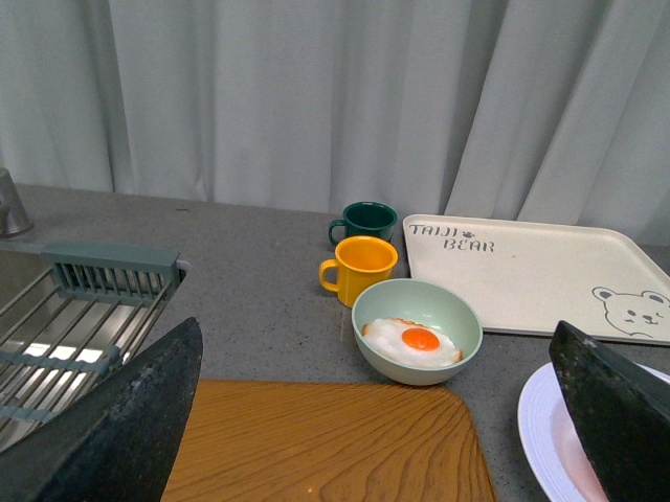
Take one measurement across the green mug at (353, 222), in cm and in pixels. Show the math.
Real span ~ 9.3 cm
Edge pixels: (330, 225), (395, 219)
Apparent span = sqrt((395 - 330)**2 + (225 - 219)**2) = 65 px
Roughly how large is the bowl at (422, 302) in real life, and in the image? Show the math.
Real span ~ 13.1 cm
Edge pixels: (355, 302), (470, 359)
Apparent span = sqrt((470 - 355)**2 + (359 - 302)**2) = 128 px
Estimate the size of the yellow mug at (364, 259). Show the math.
Real span ~ 8.9 cm
Edge pixels: (334, 291), (384, 240)
Apparent span = sqrt((384 - 334)**2 + (291 - 240)**2) = 71 px
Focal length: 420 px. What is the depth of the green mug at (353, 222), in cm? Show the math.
Depth = focal length * real span / apparent span = 420 * 9.3 / 65 = 60.1 cm
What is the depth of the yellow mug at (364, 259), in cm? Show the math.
Depth = focal length * real span / apparent span = 420 * 8.9 / 71 = 52.6 cm
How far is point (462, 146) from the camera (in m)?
0.658
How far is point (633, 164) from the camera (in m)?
0.638
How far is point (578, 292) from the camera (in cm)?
57.6
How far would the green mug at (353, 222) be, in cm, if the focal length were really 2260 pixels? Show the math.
Depth = focal length * real span / apparent span = 2260 * 9.3 / 65 = 323.4 cm
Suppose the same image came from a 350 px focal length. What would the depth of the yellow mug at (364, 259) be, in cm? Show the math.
Depth = focal length * real span / apparent span = 350 * 8.9 / 71 = 43.9 cm
